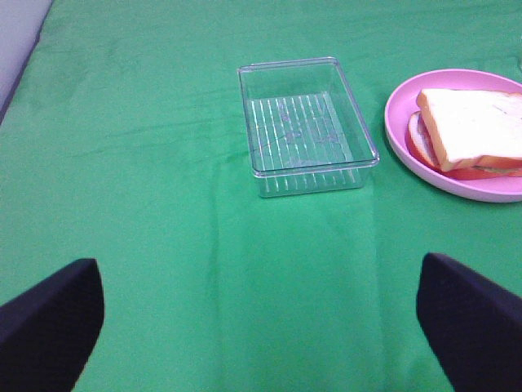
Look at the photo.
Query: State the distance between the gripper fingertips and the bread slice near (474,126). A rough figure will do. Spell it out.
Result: forty-five centimetres
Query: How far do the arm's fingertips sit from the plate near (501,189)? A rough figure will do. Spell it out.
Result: forty-one centimetres
